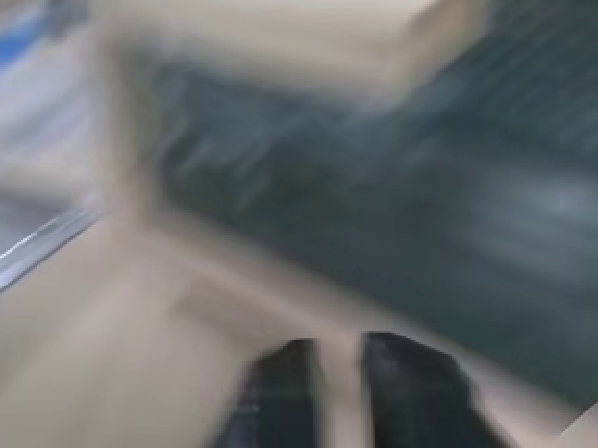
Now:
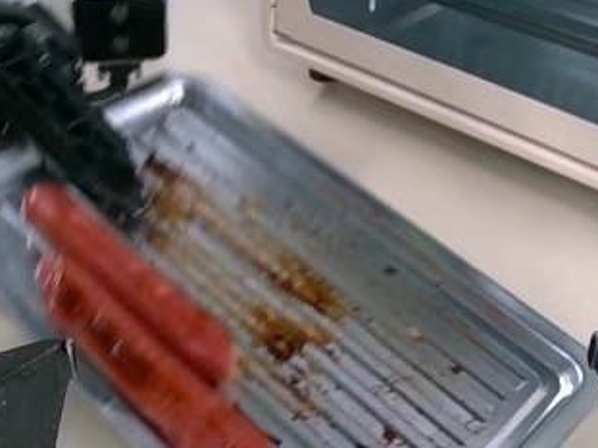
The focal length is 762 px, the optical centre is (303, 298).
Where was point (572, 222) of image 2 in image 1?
out of view
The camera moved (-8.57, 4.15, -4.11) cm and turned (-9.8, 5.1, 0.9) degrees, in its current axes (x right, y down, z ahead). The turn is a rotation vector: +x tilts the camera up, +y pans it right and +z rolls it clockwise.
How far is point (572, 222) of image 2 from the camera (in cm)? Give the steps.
In image 1: out of view, so can't triangulate
Depth ≈ 35.3 cm
